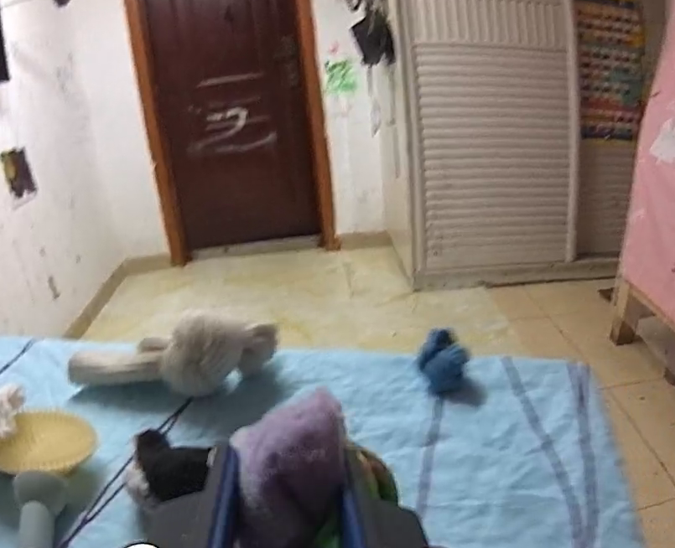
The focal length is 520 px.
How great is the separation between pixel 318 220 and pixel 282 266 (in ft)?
1.21

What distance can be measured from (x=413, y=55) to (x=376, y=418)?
1813 millimetres

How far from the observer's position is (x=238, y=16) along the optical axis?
7.770ft

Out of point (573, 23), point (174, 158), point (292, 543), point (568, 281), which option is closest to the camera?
point (292, 543)

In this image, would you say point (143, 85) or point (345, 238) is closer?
point (143, 85)

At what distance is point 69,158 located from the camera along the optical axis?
83.91 inches

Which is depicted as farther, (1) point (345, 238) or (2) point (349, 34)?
(1) point (345, 238)

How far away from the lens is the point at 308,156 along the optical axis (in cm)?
264.3

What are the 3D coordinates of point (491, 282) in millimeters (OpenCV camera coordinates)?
(681, 26, 2215)

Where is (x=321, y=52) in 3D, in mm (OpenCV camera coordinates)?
(-56, -1089, 2368)

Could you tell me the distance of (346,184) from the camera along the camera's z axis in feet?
8.70

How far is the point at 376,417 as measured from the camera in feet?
0.99

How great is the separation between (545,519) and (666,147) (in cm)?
157.0

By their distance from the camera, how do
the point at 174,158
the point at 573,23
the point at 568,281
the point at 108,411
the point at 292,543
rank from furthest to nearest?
the point at 174,158 → the point at 568,281 → the point at 573,23 → the point at 108,411 → the point at 292,543

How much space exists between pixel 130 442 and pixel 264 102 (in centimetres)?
246.4

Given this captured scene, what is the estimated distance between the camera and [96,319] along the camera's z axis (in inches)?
86.69

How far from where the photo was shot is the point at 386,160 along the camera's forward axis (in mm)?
2382

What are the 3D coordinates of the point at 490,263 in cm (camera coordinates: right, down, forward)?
(66.5, -5.7, 219.2)

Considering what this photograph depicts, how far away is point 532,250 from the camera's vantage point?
2176 mm

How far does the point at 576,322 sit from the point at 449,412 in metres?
1.79

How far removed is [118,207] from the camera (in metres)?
2.58

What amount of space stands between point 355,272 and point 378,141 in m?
0.65

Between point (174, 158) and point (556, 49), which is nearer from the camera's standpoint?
point (556, 49)
